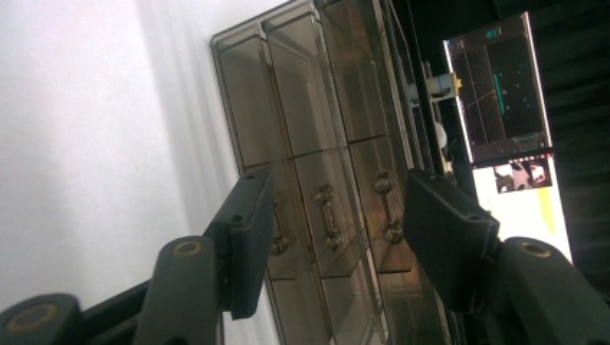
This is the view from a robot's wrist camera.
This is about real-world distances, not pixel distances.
[INFO] distance the point at column 592, row 212 to the point at column 587, row 66: 23 inches
[INFO] viewer distance to the point at column 15, row 235: 4 inches
[INFO] far object the point at column 88, row 222 vs the point at column 392, row 328: the point at column 392, row 328
[INFO] point-to-point distance the point at column 88, row 222–the point at column 337, row 107: 5 inches
[INFO] the point at column 592, row 212 depth: 49 inches
[INFO] camera proximity the point at column 212, row 282 vs the point at column 587, row 66: the point at column 212, row 282
